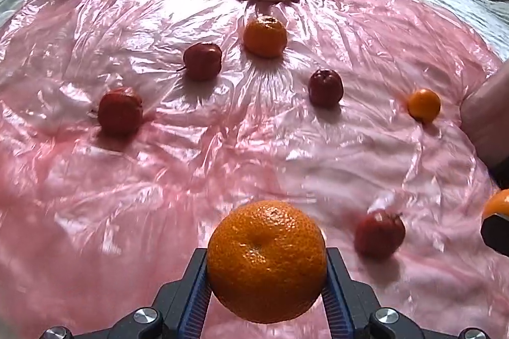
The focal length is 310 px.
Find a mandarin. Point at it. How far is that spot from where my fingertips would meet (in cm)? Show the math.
Where the fingertips would meet: pixel (262, 257), depth ~ 13.1 cm
Mandarin: pixel (266, 261), depth ~ 9.4 cm
Ahead = object depth - fingertip depth = 9.4 - 13.1 = -3.7 cm
Right of the fingertips ~ 0.1 cm
Down from the fingertips ~ -0.8 cm
Distance = sqrt(ahead**2 + right**2 + down**2) = sqrt((-3.7)**2 + 0.1**2 + (-0.8)**2) = 3.8 cm
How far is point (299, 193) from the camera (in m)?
0.203
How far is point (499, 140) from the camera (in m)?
0.293
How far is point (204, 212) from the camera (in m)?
0.180
